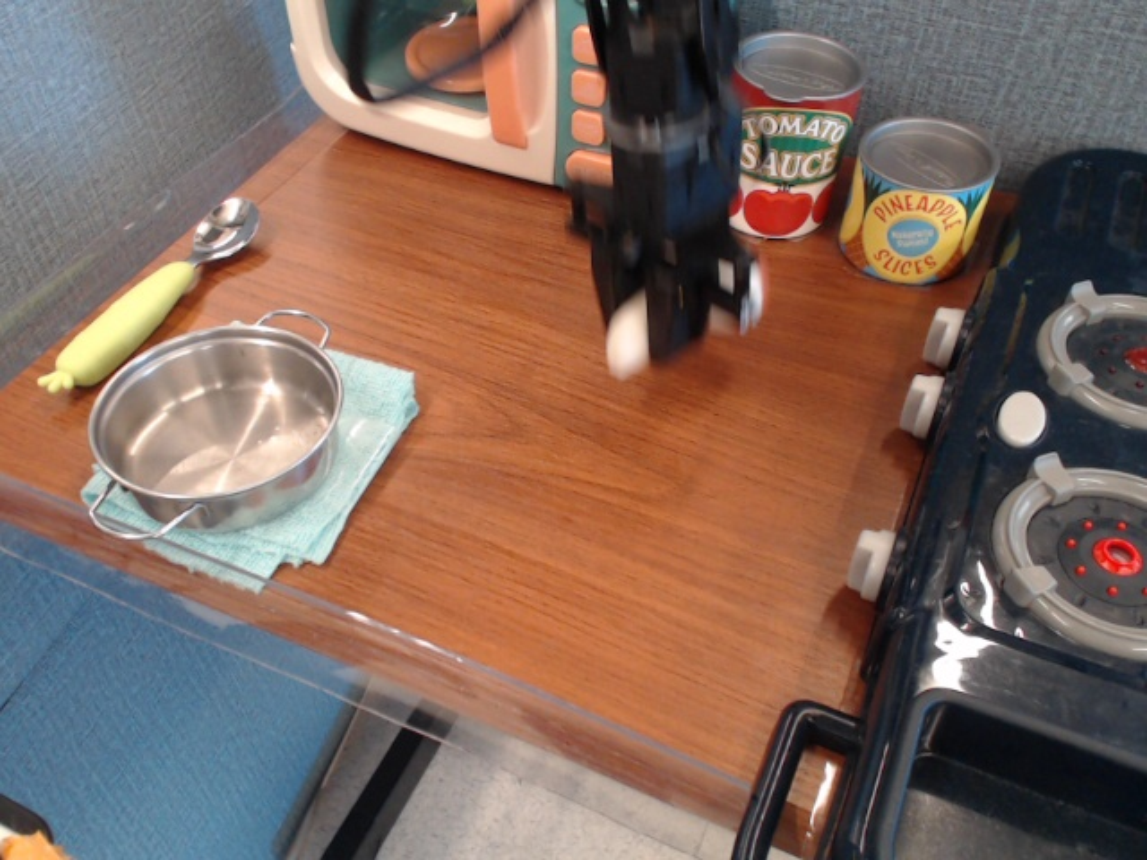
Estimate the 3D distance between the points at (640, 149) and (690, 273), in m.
0.053
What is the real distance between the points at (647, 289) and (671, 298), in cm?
4.8
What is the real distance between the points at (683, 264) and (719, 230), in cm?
1.9
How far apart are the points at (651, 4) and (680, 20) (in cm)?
1.8
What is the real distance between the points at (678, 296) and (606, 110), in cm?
7.6
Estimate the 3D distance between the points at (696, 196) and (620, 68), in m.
0.061
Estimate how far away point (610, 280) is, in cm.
45.8
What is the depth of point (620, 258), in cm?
45.3
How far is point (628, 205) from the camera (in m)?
0.429
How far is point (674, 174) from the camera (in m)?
0.410
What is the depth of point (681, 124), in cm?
39.6
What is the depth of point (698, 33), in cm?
38.6
